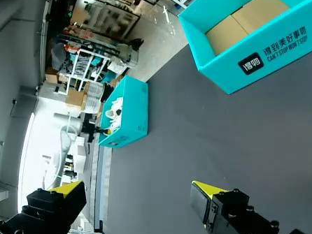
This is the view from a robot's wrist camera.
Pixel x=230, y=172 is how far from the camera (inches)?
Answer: Roughly 12.4 in from the viewpoint.
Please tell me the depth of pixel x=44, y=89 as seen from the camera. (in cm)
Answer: It's roughly 411.8 cm from the lens.
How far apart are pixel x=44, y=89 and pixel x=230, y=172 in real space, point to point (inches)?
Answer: Looks like 226.7 in.
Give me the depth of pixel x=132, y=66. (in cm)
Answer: About 342.9 cm from the camera.
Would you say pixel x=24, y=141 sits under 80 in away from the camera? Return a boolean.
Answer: False
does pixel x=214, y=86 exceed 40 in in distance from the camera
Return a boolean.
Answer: False
